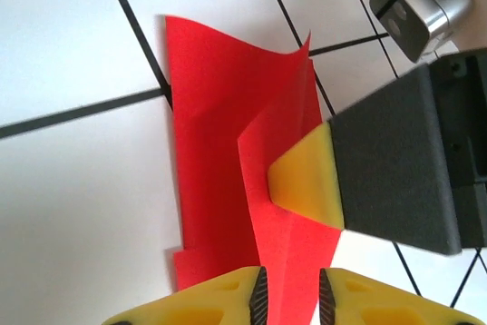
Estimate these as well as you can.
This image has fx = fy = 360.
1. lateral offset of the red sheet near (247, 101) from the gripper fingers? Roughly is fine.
0.02 m to the left
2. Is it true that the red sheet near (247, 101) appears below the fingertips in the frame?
no
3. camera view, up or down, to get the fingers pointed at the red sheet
up
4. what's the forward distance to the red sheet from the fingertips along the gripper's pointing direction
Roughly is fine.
0.11 m
